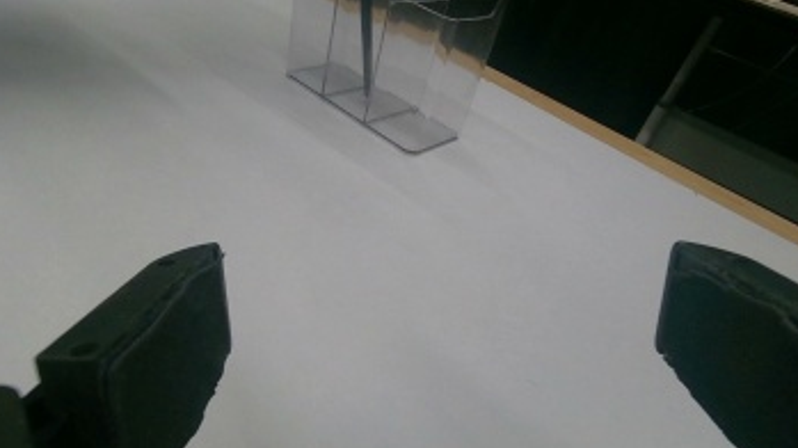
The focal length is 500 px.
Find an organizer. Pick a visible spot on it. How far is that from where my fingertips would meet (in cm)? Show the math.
Where the fingertips would meet: at (436, 262), depth ~ 11.2 cm
Organizer: at (396, 17), depth ~ 28.1 cm
Forward = object depth - fingertip depth = 28.1 - 11.2 = 16.9 cm
Right of the fingertips ~ -0.9 cm
Down from the fingertips ~ -12.9 cm
Straight-line distance = sqrt(forward**2 + right**2 + down**2) = sqrt(16.9**2 + (-0.9)**2 + (-12.9)**2) = 21.3 cm
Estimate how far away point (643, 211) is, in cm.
33.7
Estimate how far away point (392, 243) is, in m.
0.245
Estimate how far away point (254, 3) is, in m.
0.469
